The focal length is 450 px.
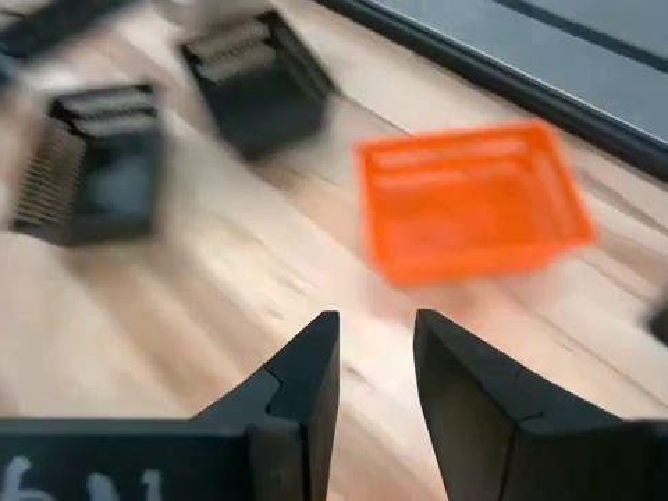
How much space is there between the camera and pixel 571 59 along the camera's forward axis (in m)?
1.512

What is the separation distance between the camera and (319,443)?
7.1 cm

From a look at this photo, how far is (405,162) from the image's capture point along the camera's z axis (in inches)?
15.04

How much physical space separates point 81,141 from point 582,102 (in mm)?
487

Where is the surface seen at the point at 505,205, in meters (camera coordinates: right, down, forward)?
(0.148, -0.039, 0.385)

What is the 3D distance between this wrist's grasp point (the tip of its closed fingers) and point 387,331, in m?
0.236

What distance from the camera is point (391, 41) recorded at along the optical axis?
51.4 cm

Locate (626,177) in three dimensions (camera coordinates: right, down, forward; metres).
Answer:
(0.257, -0.064, 0.389)

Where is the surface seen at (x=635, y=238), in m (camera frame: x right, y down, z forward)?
(0.244, -0.009, 0.359)

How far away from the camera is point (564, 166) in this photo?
328 mm

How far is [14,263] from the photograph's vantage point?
39.8 centimetres

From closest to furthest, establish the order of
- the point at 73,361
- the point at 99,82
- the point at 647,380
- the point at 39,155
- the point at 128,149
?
the point at 647,380, the point at 73,361, the point at 39,155, the point at 128,149, the point at 99,82

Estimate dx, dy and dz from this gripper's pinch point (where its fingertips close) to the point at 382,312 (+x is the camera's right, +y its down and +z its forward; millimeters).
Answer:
(26, 29, 238)

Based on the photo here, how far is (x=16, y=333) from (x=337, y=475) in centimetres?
28.3

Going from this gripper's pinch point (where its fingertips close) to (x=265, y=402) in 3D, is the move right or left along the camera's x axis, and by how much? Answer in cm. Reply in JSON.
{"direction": "left", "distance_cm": 2.1}

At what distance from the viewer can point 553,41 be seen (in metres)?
1.561

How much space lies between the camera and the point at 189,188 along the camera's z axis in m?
0.424

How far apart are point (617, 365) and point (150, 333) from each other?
1.141 feet

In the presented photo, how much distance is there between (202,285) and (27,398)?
15.2 cm

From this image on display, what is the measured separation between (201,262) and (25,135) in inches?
10.66

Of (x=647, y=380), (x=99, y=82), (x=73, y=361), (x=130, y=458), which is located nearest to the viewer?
(x=130, y=458)

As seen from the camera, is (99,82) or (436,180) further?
(99,82)

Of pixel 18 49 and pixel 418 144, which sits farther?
pixel 18 49

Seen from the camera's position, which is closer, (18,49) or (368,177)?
(368,177)

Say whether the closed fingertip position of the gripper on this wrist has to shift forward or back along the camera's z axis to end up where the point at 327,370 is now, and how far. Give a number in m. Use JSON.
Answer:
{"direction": "back", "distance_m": 0.032}

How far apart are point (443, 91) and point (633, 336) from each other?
0.286 meters

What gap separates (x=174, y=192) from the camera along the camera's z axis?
423mm
